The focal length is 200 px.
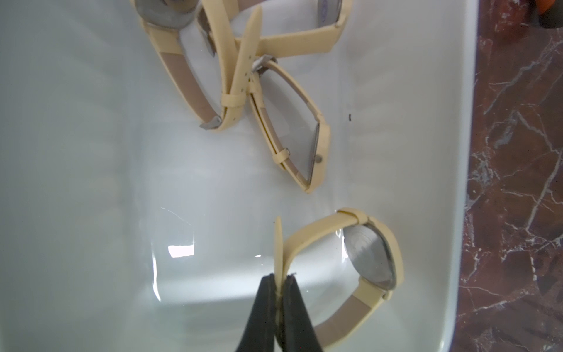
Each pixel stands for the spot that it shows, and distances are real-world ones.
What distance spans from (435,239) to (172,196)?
0.138m

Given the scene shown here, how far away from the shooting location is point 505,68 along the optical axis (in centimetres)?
16.9

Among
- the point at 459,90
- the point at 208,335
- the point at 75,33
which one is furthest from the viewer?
the point at 208,335

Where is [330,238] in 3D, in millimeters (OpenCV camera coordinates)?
(39, 45, 144)

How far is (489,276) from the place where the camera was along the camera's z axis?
190 mm

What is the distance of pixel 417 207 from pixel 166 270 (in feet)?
0.472

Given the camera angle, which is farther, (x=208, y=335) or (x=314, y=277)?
(x=314, y=277)

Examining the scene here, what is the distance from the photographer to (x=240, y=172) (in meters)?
0.124

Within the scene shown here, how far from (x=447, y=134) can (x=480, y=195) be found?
5.83 inches

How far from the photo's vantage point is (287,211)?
13.4cm

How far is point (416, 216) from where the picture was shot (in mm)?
99

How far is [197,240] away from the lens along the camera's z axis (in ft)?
0.401

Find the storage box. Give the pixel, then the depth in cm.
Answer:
(456, 146), 8.2 cm

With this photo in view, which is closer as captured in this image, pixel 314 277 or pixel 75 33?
pixel 75 33

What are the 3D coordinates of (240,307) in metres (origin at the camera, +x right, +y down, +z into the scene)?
(-0.024, 0.084, 0.133)

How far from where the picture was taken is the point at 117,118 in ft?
0.352

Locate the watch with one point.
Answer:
(373, 254)

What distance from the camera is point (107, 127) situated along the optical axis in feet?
0.351

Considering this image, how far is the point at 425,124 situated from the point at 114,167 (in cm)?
16.1
